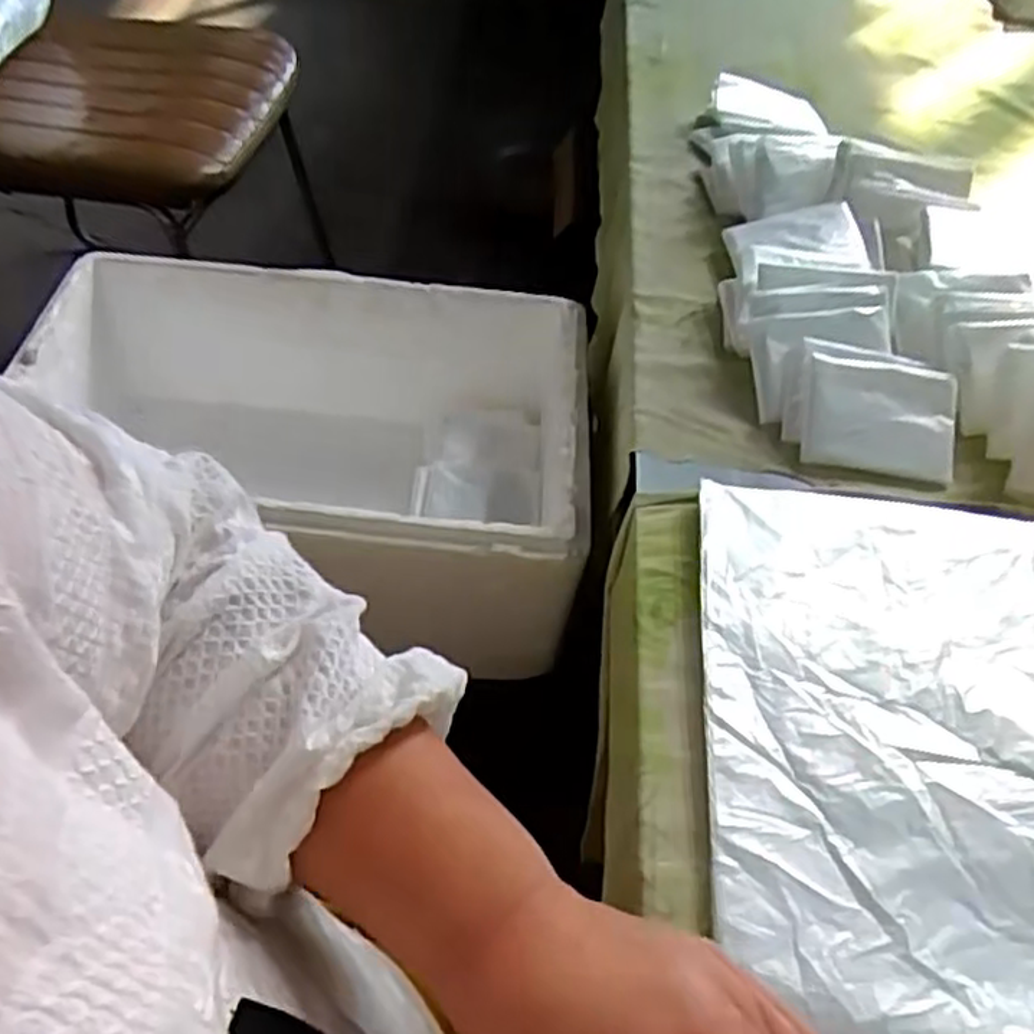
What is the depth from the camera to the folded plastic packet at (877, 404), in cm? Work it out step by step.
Edges: (800, 398), (956, 424)
Actual size across the view ≈ 9.2 cm
Size in pixels = sqrt((956 - 800)^2 + (424 - 398)^2) = 158 px
Focal length ≈ 900 px
Depth = focal length * actual size / size in pixels = 900 * 9.2 / 158 = 52.4 cm
